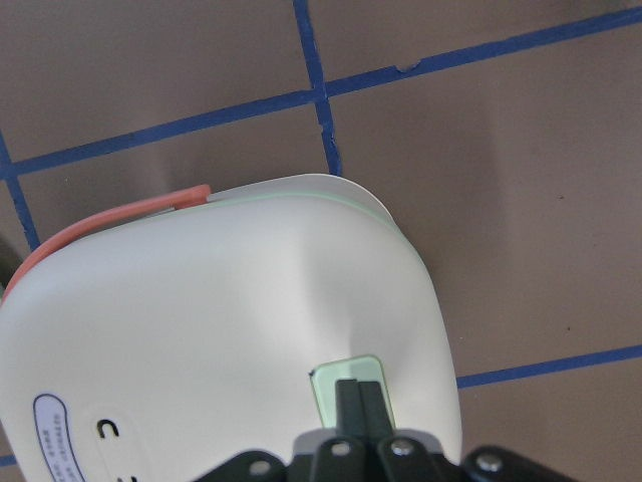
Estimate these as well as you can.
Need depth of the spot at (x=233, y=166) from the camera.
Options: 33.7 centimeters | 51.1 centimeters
33.7 centimeters
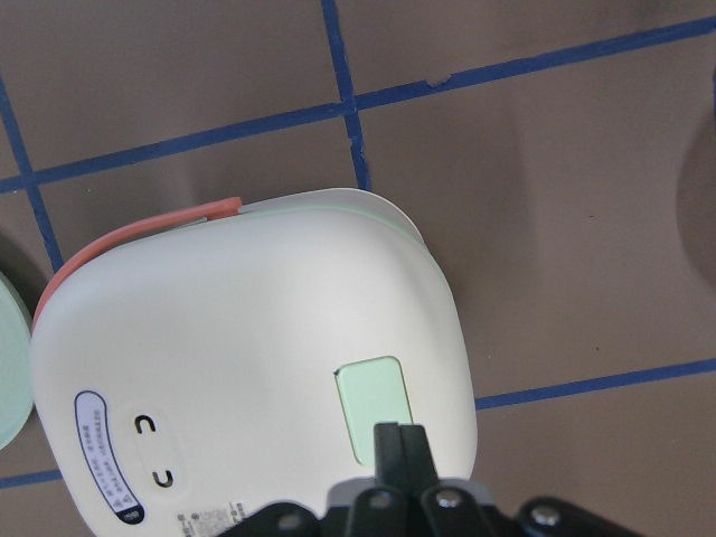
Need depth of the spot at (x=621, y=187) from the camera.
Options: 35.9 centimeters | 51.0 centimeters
35.9 centimeters
